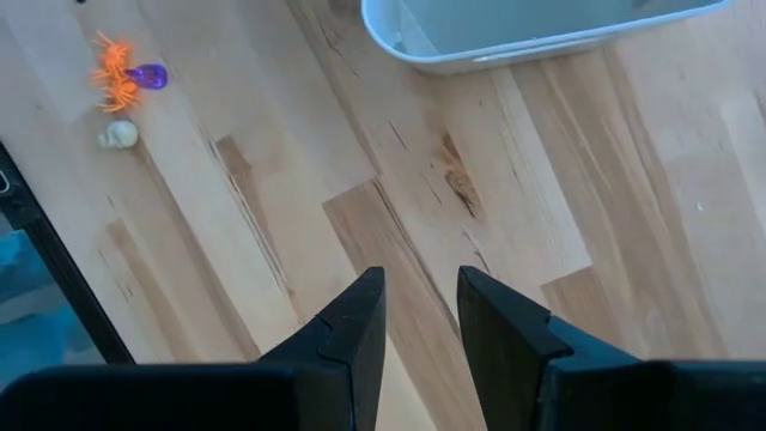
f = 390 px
### How far do the fingertips need to slide left or right to match up with the small whitish trinket located at <121, 137>?
Options: right by 176 millimetres | left by 176 millimetres
left by 176 millimetres

### Is the purple trinket located at <147, 76> beyond where the jaws end up after a 90 millimetres advance along their pointing direction?
Options: No | Yes
Yes

### To aim at the small whitish trinket located at <121, 137>, must I shift up or down in what my camera sees?
Options: down | up
up

### Advance the TCP 90 millimetres along its approach direction: would it remain short of the small whitish trinket located at <121, 137>?
Options: Yes | No
Yes

### Would a move to the left bring the gripper in line with the purple trinket located at <147, 76>?
Options: No | Yes
Yes

